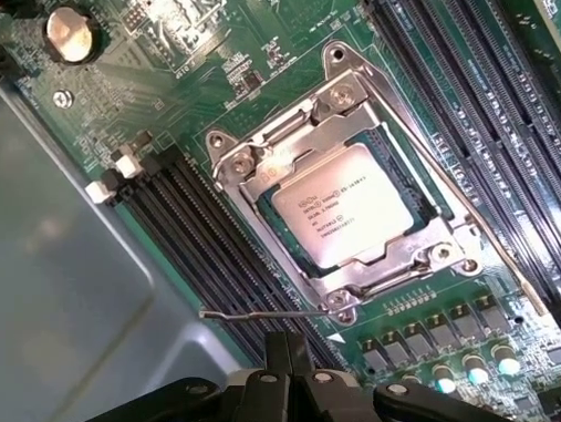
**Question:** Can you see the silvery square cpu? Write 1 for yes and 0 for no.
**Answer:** 1

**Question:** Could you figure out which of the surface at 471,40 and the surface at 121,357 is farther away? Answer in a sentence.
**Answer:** The farther one is the surface at 121,357.

